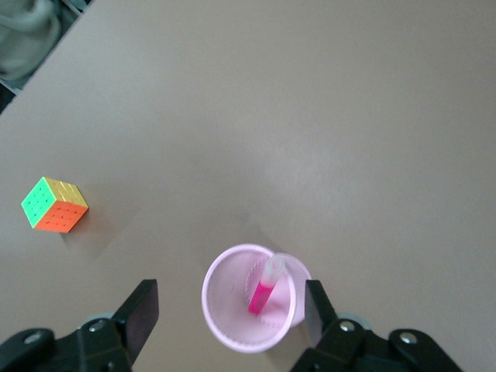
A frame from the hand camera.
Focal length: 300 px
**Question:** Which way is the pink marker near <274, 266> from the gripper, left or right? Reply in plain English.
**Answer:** Relative to my fingers, the pink marker near <274, 266> is on my right.

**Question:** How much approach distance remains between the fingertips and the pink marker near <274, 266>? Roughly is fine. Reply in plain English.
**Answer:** The gripper's remaining advance to be level with the pink marker near <274, 266> is 8 cm.

